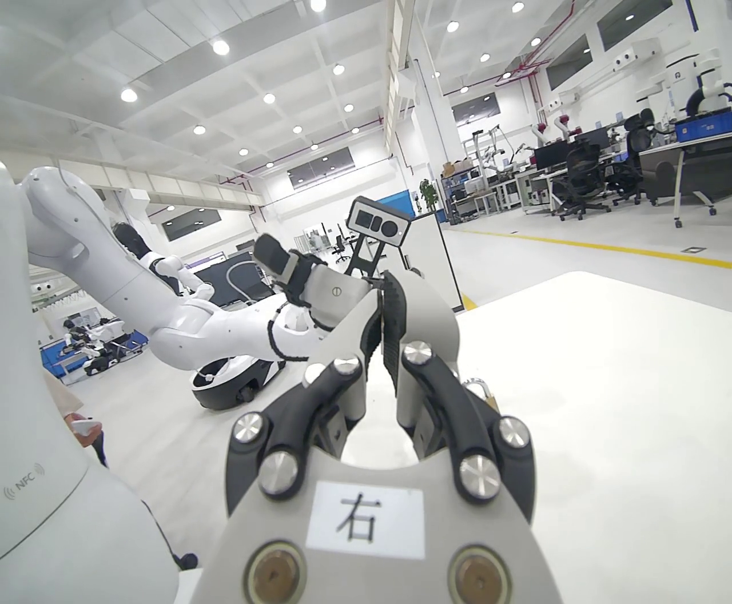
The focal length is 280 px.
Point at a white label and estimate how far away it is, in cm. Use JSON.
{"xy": [351, 519], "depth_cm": 5.7}
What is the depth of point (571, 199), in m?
4.04
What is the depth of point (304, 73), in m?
4.52
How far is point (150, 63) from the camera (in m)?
3.24
